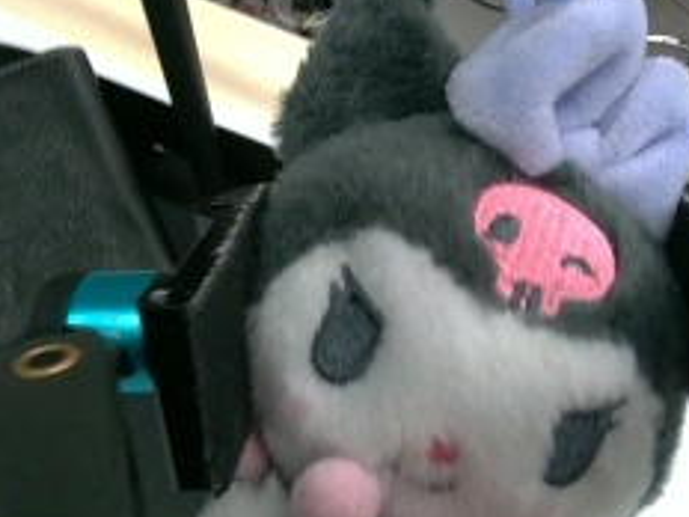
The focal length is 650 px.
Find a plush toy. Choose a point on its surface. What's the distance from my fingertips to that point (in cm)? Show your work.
Where the fingertips would meet: pixel (463, 304), depth ≈ 11.2 cm
Plush toy: pixel (452, 343), depth ≈ 8.0 cm
Forward = object depth - fingertip depth = 8.0 - 11.2 = -3.2 cm
Right of the fingertips ≈ -0.4 cm
Down from the fingertips ≈ 0.3 cm
Distance = √(forward² + right² + down²) = √((-3.2)² + (-0.4)² + 0.3²) = 3.2 cm
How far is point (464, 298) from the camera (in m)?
0.081
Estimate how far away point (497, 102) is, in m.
0.091
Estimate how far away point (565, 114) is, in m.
0.093
